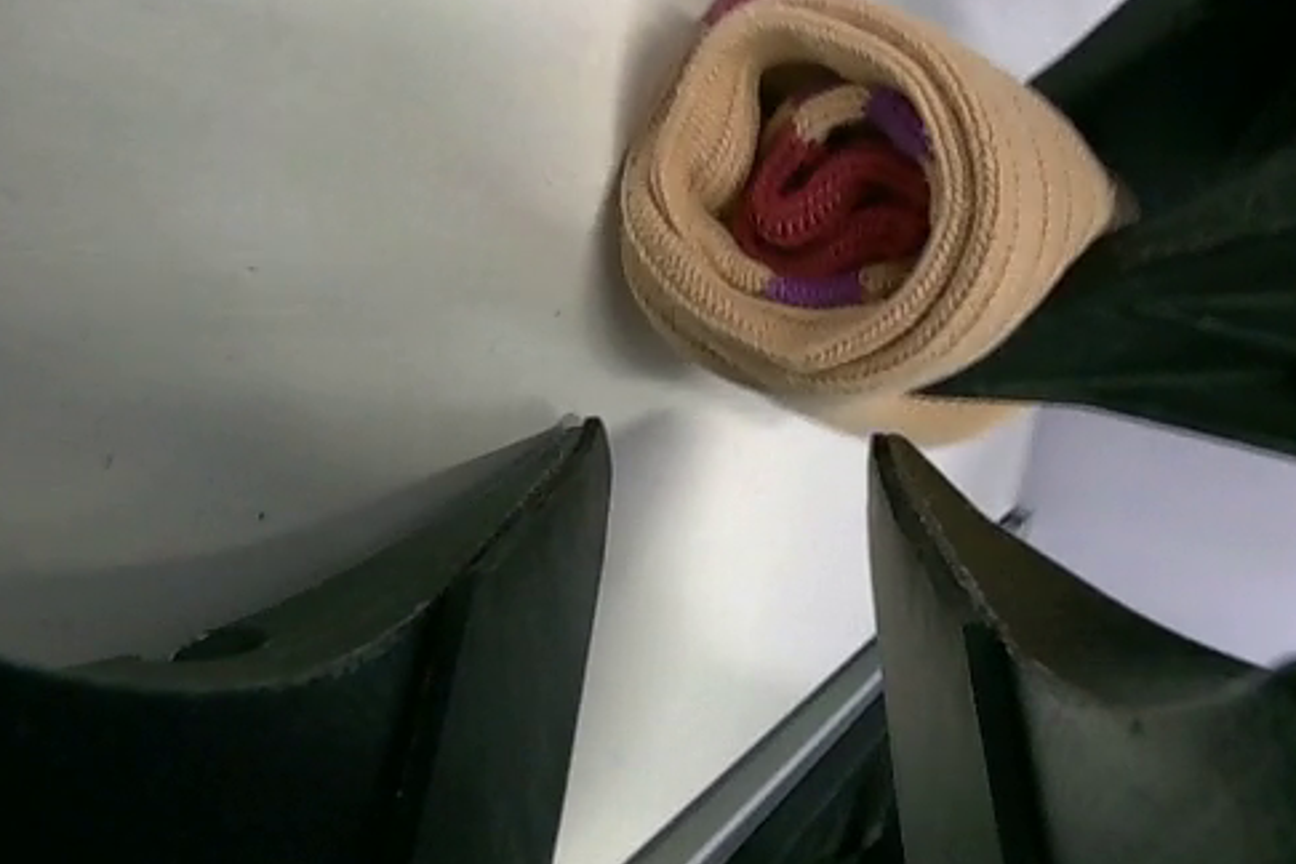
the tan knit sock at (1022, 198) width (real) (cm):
5.5
